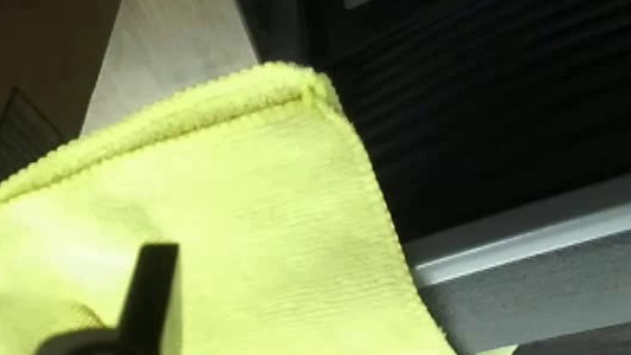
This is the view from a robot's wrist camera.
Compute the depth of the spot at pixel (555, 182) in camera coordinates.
Estimated at 36.5 centimetres.
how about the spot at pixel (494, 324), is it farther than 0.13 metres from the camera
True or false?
True.
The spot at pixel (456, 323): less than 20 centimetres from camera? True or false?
False.
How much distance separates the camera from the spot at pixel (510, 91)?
It's roughly 44.7 centimetres from the lens.
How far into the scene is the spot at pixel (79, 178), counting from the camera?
Estimated at 24.8 centimetres.
